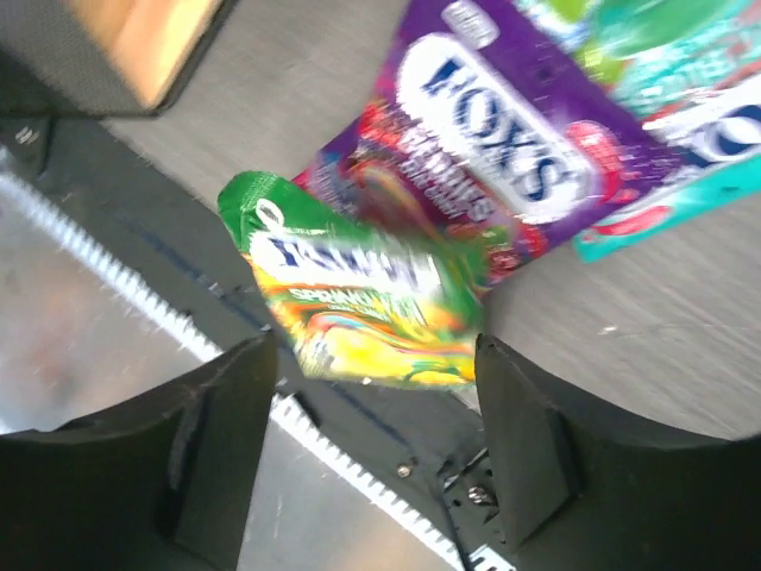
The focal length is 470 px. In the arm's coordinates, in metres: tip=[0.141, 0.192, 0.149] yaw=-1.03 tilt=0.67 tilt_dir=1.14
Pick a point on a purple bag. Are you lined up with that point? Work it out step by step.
Purple bag: at (484, 139)
Where the gripper would land if it went straight down: (409, 307)
Offset right in the image ≈ 0.013 m
Offset up in the image ≈ 0.060 m
Image right, in the arm's axes = (cos(yaw), sin(yaw)) = (cos(-1.03), sin(-1.03)) = (0.515, -0.857)
Image up, in the arm's axes = (-sin(yaw), cos(yaw)) = (0.857, 0.515)
Move = offset right · image right + offset up · image up = 0.013 · (0.515, -0.857) + 0.060 · (0.857, 0.515) = (0.058, 0.020) m
Goal = tip + move = (0.141, 0.192) + (0.058, 0.020) = (0.199, 0.212) m
Length of the move = √(0.058² + 0.020²) = 0.061 m
Lined up (within 0.02 m)? 0.061 ≥ 0.02, so no
